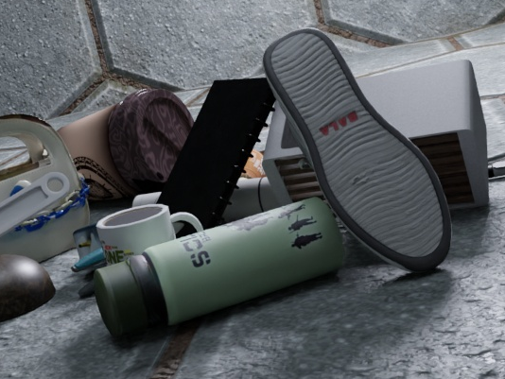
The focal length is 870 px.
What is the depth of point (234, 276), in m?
0.78
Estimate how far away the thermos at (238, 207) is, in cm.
112.6
